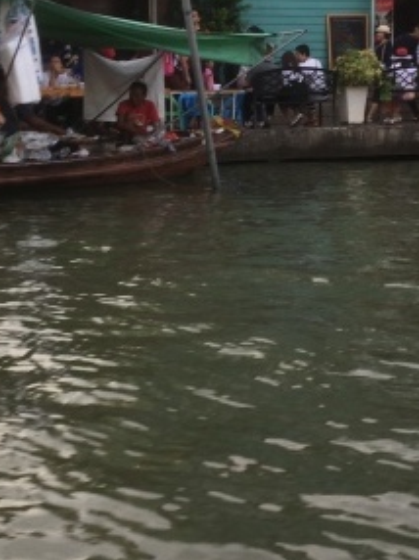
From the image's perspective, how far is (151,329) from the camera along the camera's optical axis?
8357 millimetres

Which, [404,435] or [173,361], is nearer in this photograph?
[404,435]

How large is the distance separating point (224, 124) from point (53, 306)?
8732mm

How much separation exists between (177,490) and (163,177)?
10711 mm

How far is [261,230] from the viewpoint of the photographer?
41.2 ft

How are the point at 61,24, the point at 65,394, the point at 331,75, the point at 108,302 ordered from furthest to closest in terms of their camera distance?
the point at 331,75 > the point at 61,24 > the point at 108,302 > the point at 65,394

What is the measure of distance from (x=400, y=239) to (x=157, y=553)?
7466mm

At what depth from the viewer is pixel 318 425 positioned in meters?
6.43

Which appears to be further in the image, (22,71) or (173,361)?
(22,71)

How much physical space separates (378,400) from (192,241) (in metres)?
5.16

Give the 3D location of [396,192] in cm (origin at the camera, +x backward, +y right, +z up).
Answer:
(-1539, 210, 98)

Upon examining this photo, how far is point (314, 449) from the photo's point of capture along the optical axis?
20.0 ft

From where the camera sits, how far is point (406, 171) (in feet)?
57.9

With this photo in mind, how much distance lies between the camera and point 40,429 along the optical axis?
6356mm

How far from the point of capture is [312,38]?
22.8 meters

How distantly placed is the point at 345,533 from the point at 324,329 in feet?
11.1

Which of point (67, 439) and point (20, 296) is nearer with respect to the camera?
point (67, 439)

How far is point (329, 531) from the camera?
16.9 feet

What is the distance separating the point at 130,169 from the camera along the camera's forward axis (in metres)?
15.4

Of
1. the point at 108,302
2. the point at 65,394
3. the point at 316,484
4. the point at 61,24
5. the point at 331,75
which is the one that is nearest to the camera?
the point at 316,484

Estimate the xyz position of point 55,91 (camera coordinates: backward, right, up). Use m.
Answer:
(-16.46, -1.88, 2.31)

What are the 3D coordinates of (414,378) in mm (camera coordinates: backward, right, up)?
(-7286, 1070, -513)

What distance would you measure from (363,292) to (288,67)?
9.87 meters
